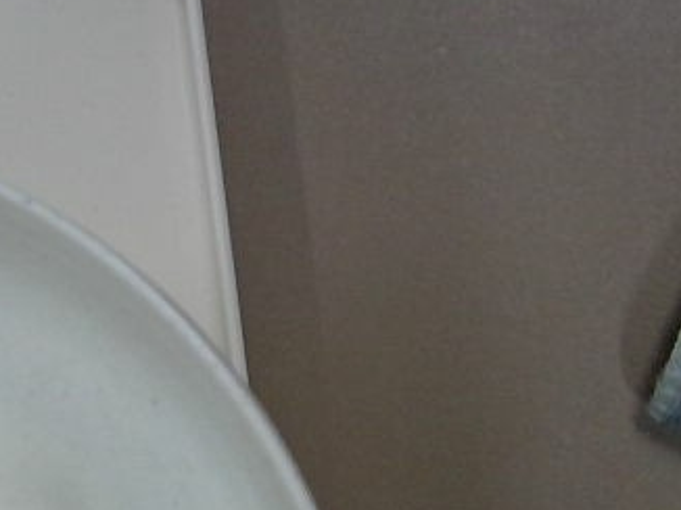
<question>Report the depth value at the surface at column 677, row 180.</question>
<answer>230 mm</answer>
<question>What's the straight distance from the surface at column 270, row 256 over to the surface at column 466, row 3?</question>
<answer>79 mm</answer>
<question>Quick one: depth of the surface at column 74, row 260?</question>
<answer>167 mm</answer>
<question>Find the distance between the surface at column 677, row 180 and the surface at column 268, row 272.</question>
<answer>100 mm</answer>
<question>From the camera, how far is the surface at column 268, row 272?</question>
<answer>242 mm</answer>
